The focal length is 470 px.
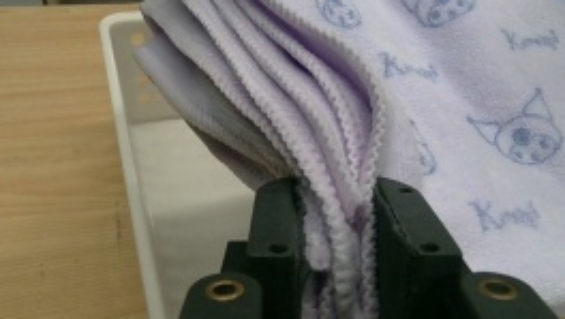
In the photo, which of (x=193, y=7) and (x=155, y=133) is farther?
(x=155, y=133)

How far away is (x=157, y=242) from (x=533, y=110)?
215mm

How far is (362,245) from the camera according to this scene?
94mm

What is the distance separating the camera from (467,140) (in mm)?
149

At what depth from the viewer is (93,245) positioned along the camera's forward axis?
279 millimetres

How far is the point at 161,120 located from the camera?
1.180ft

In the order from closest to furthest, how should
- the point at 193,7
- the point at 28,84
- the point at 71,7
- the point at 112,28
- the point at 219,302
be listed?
1. the point at 219,302
2. the point at 193,7
3. the point at 112,28
4. the point at 28,84
5. the point at 71,7

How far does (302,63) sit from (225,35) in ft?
0.065

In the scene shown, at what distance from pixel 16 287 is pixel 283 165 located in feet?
0.712

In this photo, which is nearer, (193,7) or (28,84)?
(193,7)

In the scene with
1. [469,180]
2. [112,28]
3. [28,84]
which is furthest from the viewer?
[28,84]

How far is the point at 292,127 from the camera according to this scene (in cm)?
9.9

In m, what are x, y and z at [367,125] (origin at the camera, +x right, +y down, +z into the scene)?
(0.020, -0.008, 0.109)

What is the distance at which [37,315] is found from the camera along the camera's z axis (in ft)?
0.796

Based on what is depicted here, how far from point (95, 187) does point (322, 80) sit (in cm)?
24.7

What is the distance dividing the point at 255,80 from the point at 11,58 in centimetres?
37.4

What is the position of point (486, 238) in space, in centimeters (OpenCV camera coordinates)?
(5.7, 2.2, 12.7)

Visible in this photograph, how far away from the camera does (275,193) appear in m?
0.096

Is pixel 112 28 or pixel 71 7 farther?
pixel 71 7

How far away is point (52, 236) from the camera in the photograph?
0.915 ft

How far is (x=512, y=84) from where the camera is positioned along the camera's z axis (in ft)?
0.535

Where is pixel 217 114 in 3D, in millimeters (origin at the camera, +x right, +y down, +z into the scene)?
(-16, -11, 114)

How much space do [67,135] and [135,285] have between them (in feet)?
0.457
